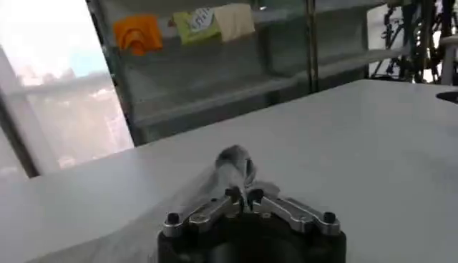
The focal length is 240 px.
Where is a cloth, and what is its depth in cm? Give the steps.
Pixel: (137, 32)
Edges: (117, 40), (159, 29)
Span in pixels = sqrt((159 - 117)^2 + (40 - 29)^2) = 43 px
Real span ≈ 18.0 cm
Distance from the camera = focal length * real span / span in pixels = 240 * 18.0 / 43 = 100.5 cm
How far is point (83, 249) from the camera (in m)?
0.28
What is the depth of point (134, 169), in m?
0.48
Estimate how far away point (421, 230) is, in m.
0.24
